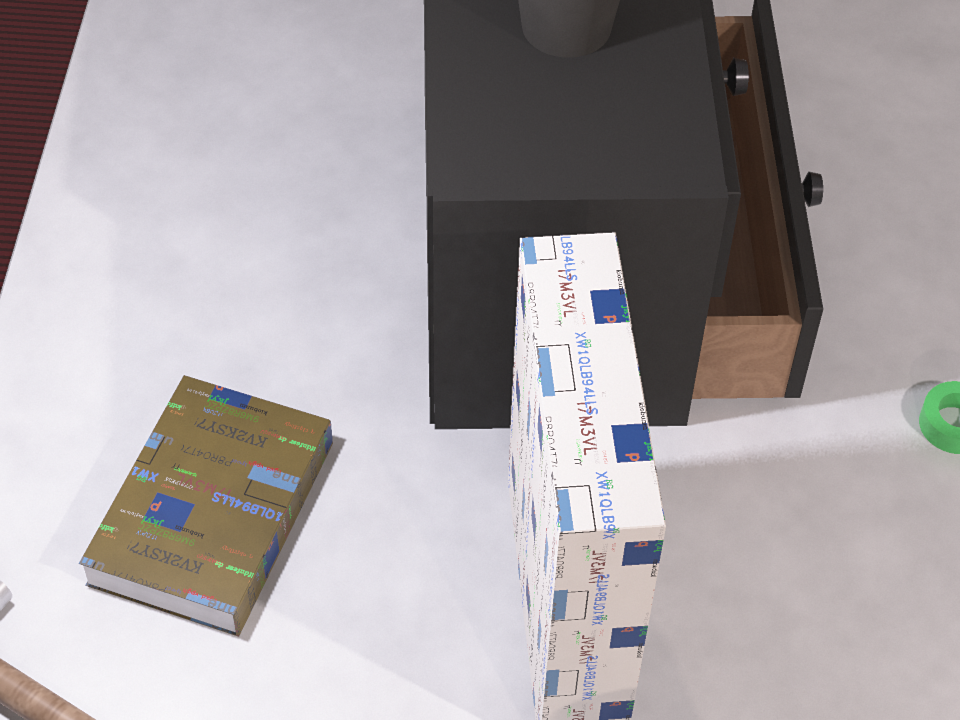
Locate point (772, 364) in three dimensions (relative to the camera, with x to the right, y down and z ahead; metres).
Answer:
(0.215, 0.003, 1.395)

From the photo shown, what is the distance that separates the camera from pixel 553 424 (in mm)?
1087

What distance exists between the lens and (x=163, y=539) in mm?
1323

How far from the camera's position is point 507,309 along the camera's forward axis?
51.38 inches

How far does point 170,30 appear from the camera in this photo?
1669mm

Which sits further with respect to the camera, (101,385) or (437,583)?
(101,385)

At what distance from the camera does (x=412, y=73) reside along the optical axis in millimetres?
1642

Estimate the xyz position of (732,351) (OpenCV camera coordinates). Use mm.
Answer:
(184, -6, 1381)

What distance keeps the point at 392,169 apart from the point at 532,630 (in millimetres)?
475

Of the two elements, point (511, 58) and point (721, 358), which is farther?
point (721, 358)

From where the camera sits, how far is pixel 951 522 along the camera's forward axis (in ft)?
4.52

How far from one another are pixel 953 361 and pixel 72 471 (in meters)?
0.67

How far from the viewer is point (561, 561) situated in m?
1.07

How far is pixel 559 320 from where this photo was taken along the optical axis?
113.2cm

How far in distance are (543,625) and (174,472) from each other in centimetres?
32.6

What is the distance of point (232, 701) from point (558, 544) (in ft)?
1.11

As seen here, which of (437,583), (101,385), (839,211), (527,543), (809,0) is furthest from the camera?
(809,0)
